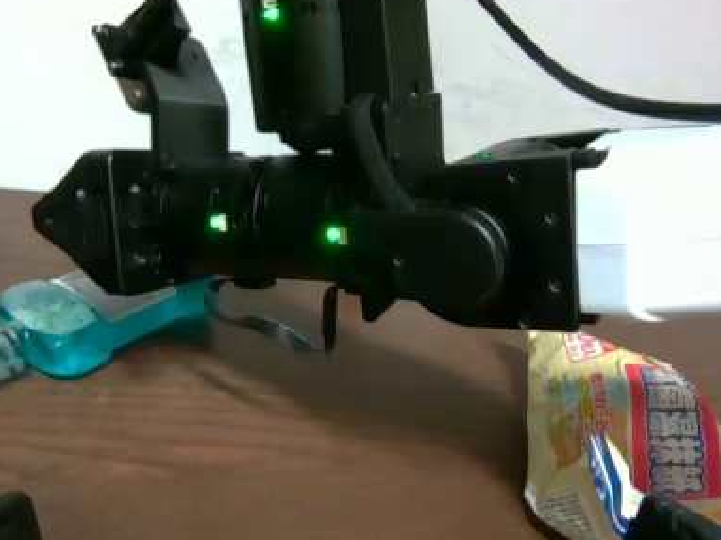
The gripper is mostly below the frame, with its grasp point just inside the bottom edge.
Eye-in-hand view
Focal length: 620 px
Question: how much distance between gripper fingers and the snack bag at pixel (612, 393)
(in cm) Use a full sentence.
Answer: Measured at the fingertips, my distance to the snack bag at pixel (612, 393) is 29.9 cm.

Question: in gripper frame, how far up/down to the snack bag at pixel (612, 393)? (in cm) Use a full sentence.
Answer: The TCP, moving up or down in gripper coordinates to center on the snack bag at pixel (612, 393), needs to go 12.1 cm down.

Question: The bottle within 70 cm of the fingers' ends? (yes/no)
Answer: Yes

